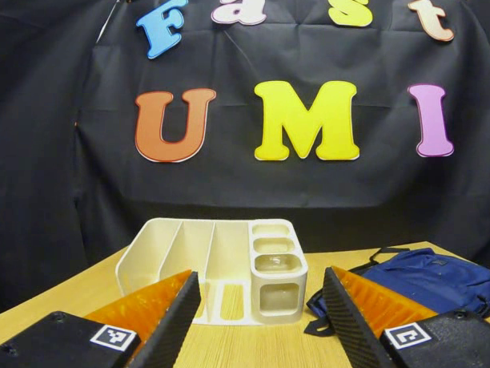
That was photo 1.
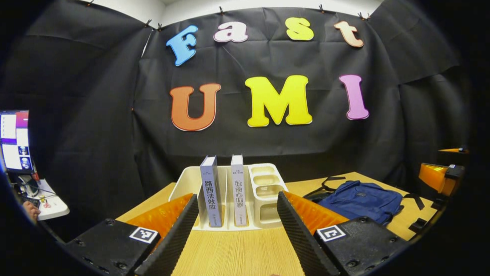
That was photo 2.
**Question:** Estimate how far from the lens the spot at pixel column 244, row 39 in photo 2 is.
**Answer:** 834 mm from the camera.

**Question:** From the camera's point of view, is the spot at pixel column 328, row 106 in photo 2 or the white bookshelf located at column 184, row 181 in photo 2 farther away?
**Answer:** The spot at pixel column 328, row 106 in photo 2 lies farther out.

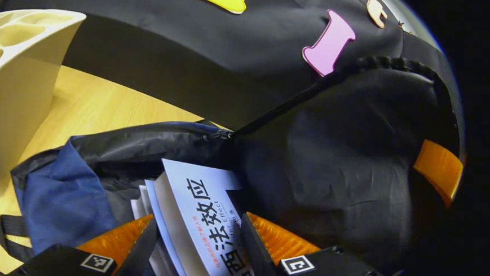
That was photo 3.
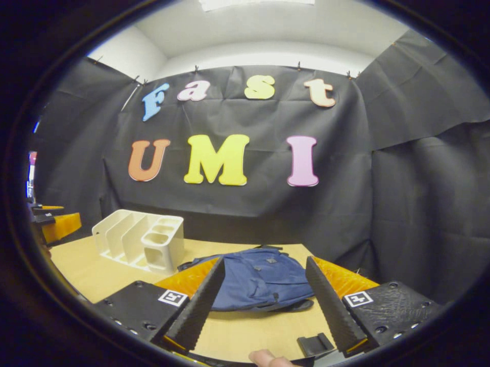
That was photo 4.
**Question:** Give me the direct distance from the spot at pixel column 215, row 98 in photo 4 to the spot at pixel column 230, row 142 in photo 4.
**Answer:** Around 404 mm.

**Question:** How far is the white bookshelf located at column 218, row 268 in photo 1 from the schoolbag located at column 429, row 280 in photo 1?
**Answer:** Estimated: 489 mm.

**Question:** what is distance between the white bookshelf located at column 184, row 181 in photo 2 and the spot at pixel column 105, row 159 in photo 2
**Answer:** Looks like 540 mm.

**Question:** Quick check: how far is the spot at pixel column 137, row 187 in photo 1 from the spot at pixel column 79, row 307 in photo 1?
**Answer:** About 535 mm, straight-line.

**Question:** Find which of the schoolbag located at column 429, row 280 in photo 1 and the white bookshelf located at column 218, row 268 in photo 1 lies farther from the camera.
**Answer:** That would be the white bookshelf.

